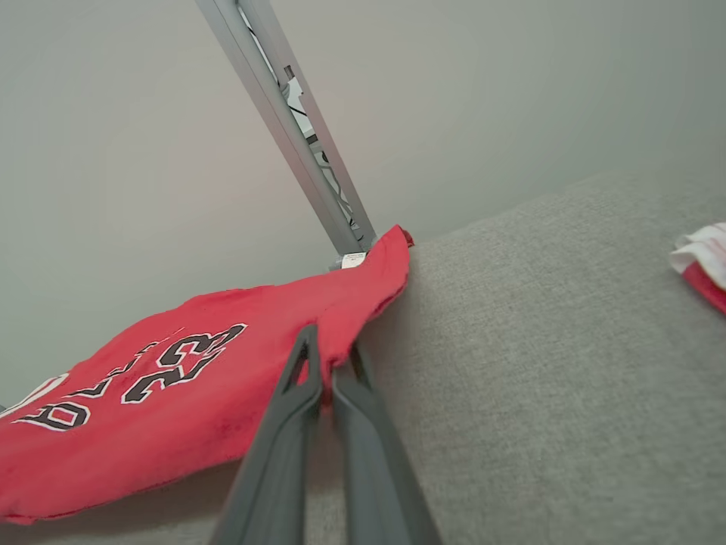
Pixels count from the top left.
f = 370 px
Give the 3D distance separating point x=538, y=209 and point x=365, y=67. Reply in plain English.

About 26.5 cm, straight-line.

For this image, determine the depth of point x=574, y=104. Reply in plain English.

I'd estimate 44.9 cm.

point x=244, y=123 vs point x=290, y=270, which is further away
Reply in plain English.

Point x=290, y=270 is further away.

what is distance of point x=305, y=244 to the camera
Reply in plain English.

That's 56.6 cm.

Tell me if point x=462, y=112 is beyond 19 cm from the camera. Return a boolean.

True

